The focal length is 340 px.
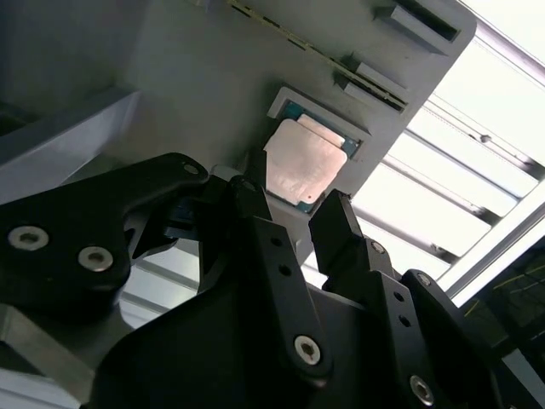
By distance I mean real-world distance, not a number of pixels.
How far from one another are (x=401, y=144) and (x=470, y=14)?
0.239ft

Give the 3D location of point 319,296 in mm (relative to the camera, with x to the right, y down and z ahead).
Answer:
(12, 24, 86)

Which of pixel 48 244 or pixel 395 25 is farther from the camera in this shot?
pixel 395 25

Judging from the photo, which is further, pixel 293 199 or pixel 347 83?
pixel 293 199

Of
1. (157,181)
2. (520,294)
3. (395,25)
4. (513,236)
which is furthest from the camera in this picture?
(520,294)

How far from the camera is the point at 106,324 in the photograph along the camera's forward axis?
6.4 cm

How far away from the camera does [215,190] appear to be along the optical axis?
116 mm

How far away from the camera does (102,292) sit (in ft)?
0.199

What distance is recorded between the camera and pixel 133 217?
0.088m

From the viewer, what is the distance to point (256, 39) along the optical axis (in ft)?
0.568

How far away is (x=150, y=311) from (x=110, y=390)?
0.250m

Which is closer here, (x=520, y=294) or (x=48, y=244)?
(x=48, y=244)

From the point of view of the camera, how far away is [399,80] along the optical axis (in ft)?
0.592

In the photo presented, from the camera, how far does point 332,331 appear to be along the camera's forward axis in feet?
0.254

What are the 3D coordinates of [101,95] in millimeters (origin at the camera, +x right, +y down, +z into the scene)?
(-86, -55, 170)

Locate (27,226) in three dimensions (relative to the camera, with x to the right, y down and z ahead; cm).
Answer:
(-4.7, 0.5, 6.5)

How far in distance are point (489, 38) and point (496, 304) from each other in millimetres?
1453

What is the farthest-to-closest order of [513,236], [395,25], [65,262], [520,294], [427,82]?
[520,294], [513,236], [427,82], [395,25], [65,262]

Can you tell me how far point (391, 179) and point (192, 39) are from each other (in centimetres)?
14.4

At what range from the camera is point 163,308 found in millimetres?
280

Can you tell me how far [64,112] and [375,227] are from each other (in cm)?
19.5

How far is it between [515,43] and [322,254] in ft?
0.516

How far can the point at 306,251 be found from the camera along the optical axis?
23.9cm
